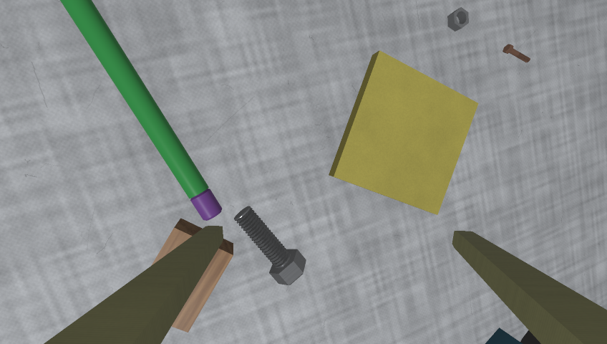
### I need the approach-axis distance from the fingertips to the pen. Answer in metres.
0.016

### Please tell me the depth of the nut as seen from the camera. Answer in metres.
0.156

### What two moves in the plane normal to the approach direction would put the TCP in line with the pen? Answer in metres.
left 0.080, up 0.049

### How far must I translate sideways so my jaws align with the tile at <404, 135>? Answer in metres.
right 0.039

